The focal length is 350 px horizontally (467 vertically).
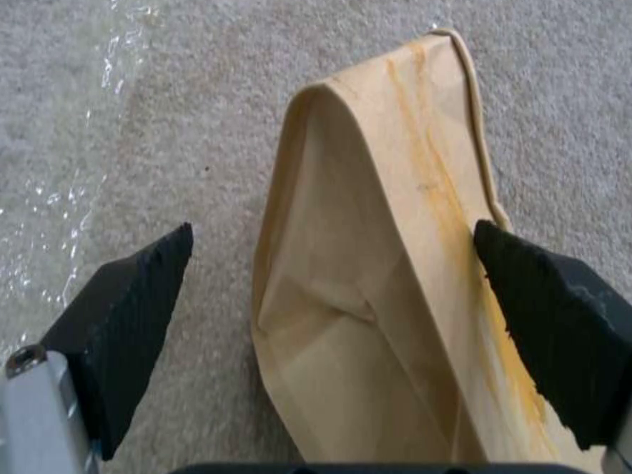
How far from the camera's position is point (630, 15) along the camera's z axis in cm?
29.2

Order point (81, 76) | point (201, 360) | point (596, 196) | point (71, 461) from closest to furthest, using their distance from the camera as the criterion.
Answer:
point (71, 461) → point (201, 360) → point (81, 76) → point (596, 196)

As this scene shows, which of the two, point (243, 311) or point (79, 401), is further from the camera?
point (243, 311)

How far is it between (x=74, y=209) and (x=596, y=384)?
19.5 centimetres

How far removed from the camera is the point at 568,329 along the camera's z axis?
3.34 inches

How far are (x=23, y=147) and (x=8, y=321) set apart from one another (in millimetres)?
65

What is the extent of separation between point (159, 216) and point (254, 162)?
0.051 metres

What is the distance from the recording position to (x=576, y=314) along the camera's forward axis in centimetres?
8.2

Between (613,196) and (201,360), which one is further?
(613,196)

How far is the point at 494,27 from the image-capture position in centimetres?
25.7

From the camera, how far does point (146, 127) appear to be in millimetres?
180

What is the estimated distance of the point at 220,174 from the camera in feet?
0.584

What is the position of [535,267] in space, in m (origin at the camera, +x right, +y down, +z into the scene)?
(0.059, 0.006, 0.095)

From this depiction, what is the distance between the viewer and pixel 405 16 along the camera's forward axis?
24.3cm

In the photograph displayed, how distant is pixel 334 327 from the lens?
12.0 centimetres

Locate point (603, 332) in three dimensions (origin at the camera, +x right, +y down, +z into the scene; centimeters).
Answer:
(6.2, 1.5, 7.6)

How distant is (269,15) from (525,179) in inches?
6.94

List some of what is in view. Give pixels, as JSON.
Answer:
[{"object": "crumpled brown paper bag", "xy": [379, 279]}]
